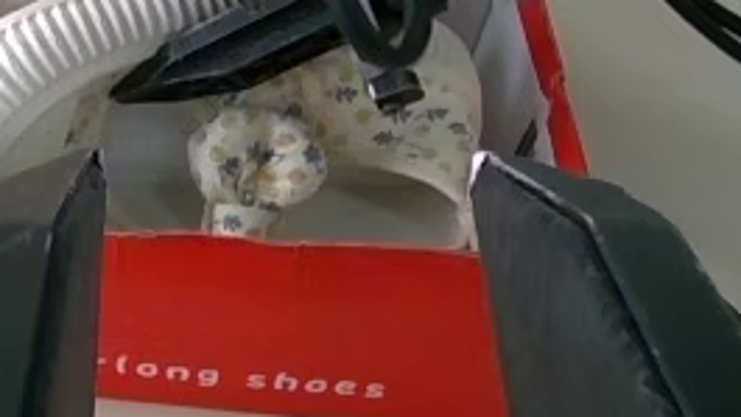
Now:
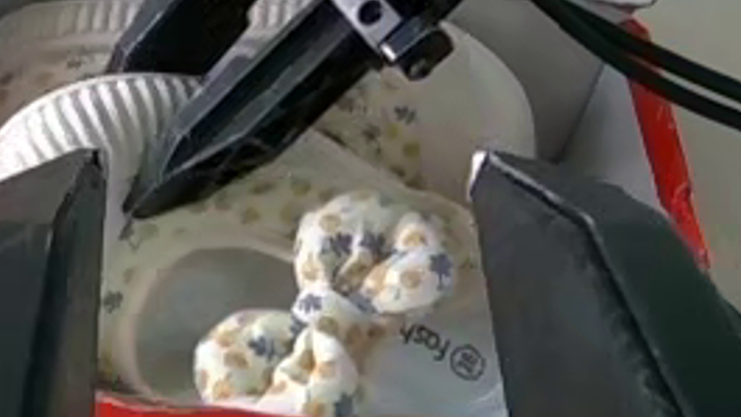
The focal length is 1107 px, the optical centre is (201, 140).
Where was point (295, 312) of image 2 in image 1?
moved
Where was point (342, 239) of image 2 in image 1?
moved
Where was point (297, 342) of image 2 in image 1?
moved
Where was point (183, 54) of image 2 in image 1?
moved
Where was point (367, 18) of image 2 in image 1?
moved
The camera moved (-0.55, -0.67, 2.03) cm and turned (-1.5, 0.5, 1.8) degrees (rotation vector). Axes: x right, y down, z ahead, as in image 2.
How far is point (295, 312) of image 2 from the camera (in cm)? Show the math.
Same point in image 1: it moved, so can't triangulate
Estimated depth ≈ 23.4 cm
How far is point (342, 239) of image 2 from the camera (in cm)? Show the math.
Same point in image 1: it moved, so can't triangulate
Estimated depth ≈ 23.3 cm
